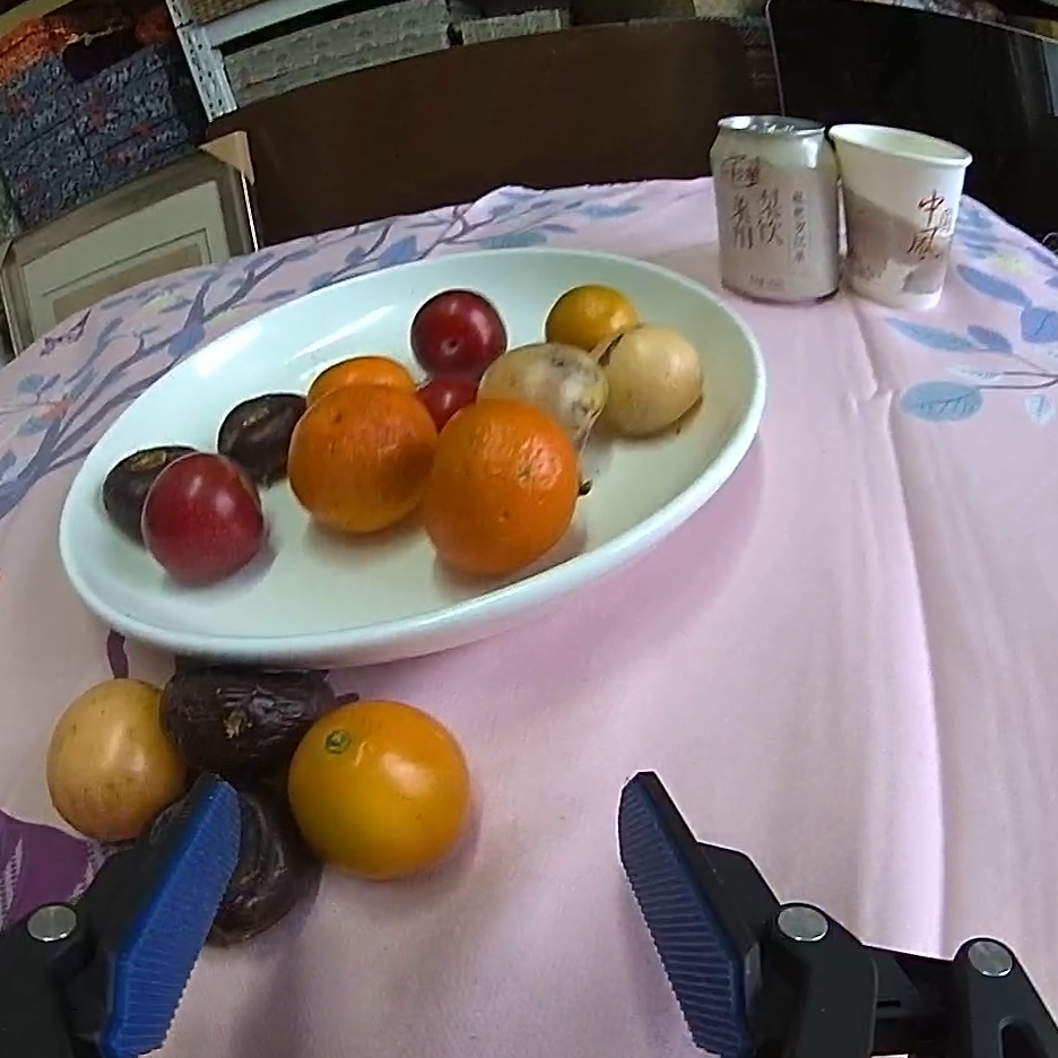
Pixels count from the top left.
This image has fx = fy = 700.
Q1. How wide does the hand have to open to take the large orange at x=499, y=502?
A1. 3.7 cm

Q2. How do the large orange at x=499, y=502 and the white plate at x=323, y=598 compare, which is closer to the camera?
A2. the large orange

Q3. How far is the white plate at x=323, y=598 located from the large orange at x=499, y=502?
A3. 6.5 cm

